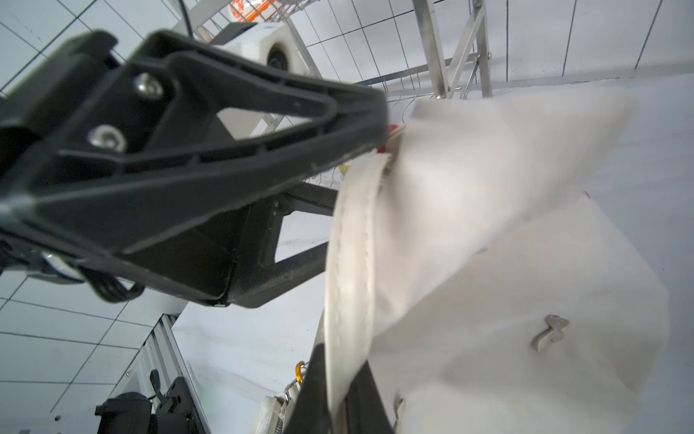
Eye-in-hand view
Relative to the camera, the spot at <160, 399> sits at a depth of 461 millimetres.
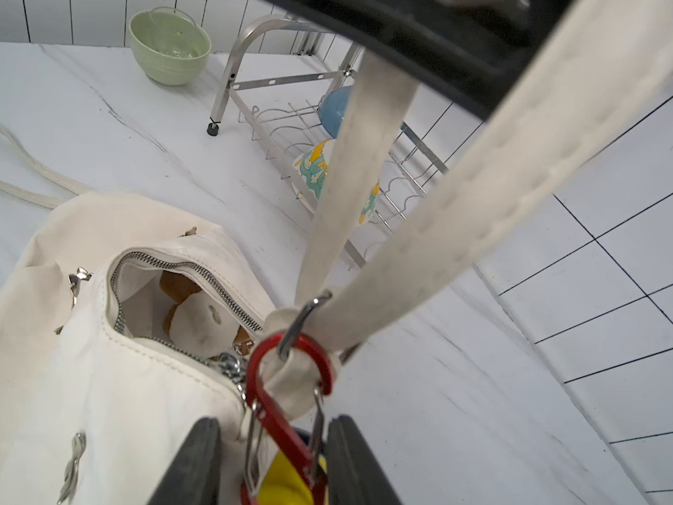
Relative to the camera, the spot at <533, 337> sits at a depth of 612 millimetres.
